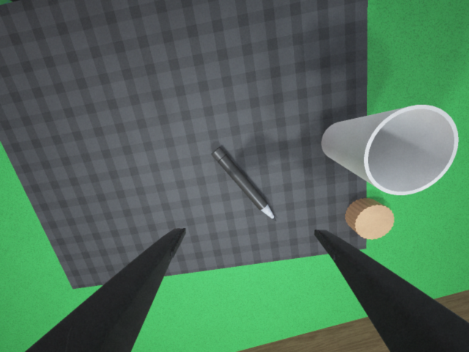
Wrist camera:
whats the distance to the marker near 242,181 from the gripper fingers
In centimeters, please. 12.0 cm, roughly.
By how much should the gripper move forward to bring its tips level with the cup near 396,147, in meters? Still 0.074 m.
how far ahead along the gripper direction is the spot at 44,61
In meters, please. 0.130 m forward.
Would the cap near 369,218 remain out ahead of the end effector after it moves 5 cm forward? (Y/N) Y
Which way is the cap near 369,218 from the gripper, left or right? Right for the cap near 369,218.
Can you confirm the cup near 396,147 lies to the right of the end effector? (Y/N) Y
